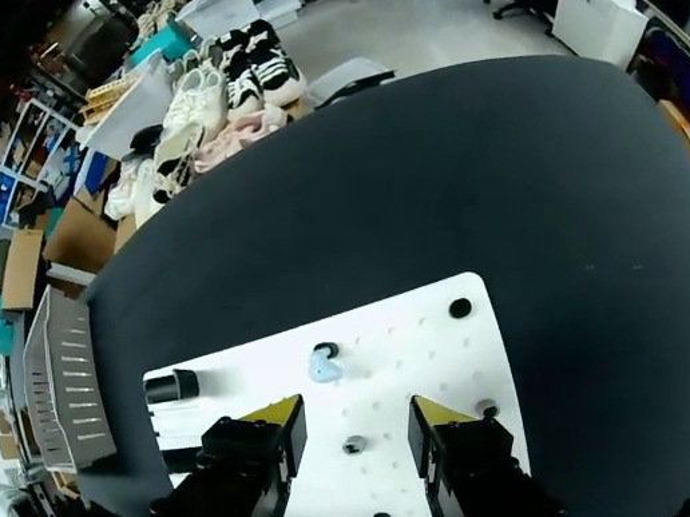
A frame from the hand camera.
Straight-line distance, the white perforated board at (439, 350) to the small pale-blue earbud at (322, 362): 66 millimetres.
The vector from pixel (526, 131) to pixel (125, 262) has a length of 435 millimetres.
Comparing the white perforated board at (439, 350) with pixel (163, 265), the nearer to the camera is the white perforated board at (439, 350).
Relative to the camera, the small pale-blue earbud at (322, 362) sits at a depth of 131 millimetres.
